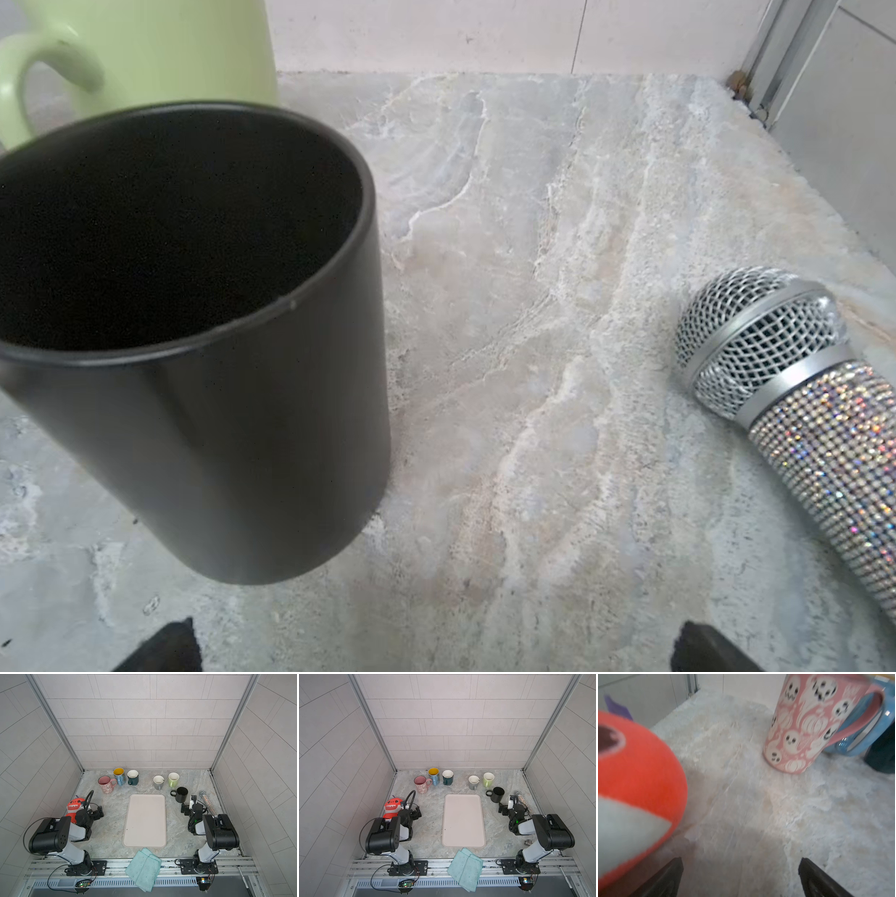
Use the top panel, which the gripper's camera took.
Move the end effector until it points at the microphone seen at (891, 479) — how far in each direction, sideways and vertical, in centimeters? A rough figure will do. Write numbers in words.
=> thirteen centimetres right; zero centimetres up
Tool tip moves 10 centimetres along its heading. Still short of the microphone seen at (891, 479) afterwards? Return a boolean.
=> false
